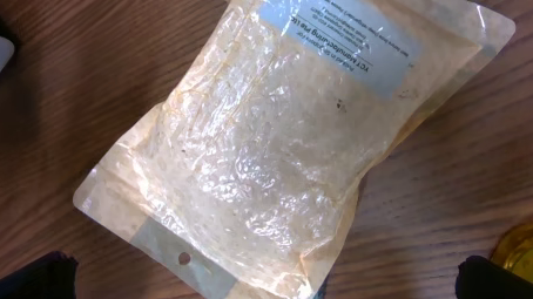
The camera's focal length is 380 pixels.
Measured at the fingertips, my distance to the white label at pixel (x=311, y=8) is 13.0 centimeters.
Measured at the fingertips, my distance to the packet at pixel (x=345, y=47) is 12.5 centimeters.
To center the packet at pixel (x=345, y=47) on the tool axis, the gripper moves 3.4 centimeters right and 3.3 centimeters up.
